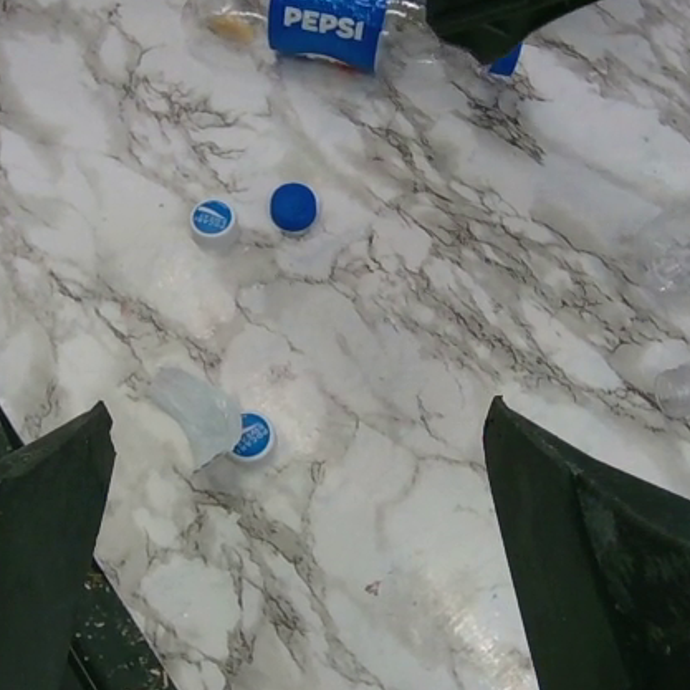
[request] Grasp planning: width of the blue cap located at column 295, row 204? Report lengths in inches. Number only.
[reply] 1.2
